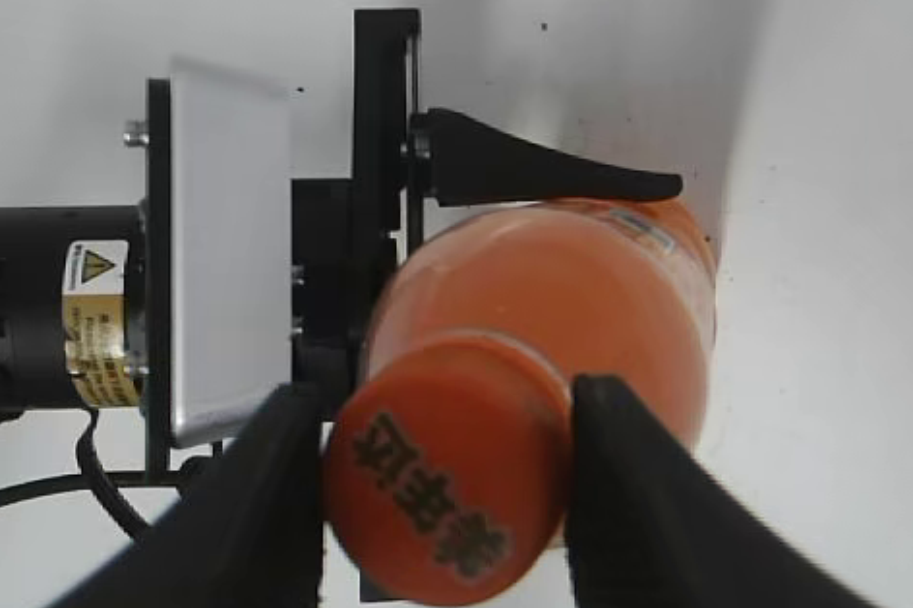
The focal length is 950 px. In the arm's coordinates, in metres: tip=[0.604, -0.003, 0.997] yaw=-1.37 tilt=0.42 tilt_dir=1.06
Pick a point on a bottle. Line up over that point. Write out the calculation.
Bottle: at (610, 279)
Going straight down, the gripper lands at: (450, 454)
Error right in the picture ≈ 0.015 m
Error up in the picture ≈ 0.016 m
Picture right, in the arm's axes = (cos(yaw), sin(yaw)) = (cos(-1.37), sin(-1.37)) = (0.199, -0.980)
Picture up, in the arm's axes = (-sin(yaw), cos(yaw)) = (0.980, 0.199)
Move = error right × picture right + error up × picture up = 0.015 × (0.199, -0.980) + 0.016 × (0.980, 0.199) = (0.019, -0.012) m
New position = tip + move = (0.604, -0.003) + (0.019, -0.012) = (0.623, -0.015) m
Length of the move = √(0.019² + (-0.012)²) = 0.022 m
Already lined up (within 0.02 m)? 0.022 ≥ 0.02, so no
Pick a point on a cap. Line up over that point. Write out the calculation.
Cap: at (445, 492)
Going straight down, the gripper lands at: (450, 454)
Error right in the picture ≈ 0.004 m
Error up in the picture ≈ 0.001 m
Picture right, in the arm's axes = (cos(yaw), sin(yaw)) = (cos(-1.37), sin(-1.37)) = (0.199, -0.980)
Picture up, in the arm's axes = (-sin(yaw), cos(yaw)) = (0.980, 0.199)
Move = error right × picture right + error up × picture up = 0.004 × (0.199, -0.980) + 0.001 × (0.980, 0.199) = (0.002, -0.004) m
New position = tip + move = (0.604, -0.003) + (0.002, -0.004) = (0.606, -0.007) m
Length of the move = √(0.002² + (-0.004)²) = 0.004 m
Already lined up (within 0.02 m)? 0.004 < 0.02, so yes
